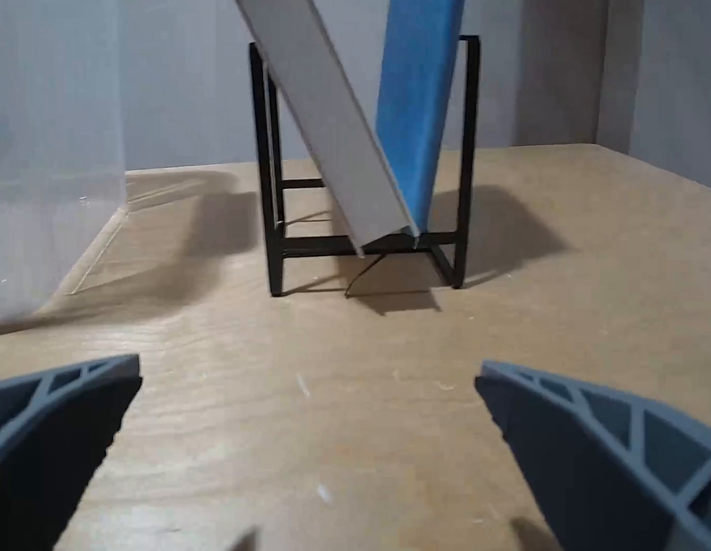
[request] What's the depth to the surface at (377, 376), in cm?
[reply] ~23.4 centimeters
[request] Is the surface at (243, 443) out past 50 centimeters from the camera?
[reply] nope
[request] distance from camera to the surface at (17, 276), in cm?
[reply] ~24.4 centimeters
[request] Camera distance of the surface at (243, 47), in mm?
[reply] ~1271 millimeters
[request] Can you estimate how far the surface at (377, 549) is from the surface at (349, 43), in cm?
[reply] ~134.3 centimeters
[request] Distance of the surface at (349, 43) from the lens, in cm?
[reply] ~130.2 centimeters
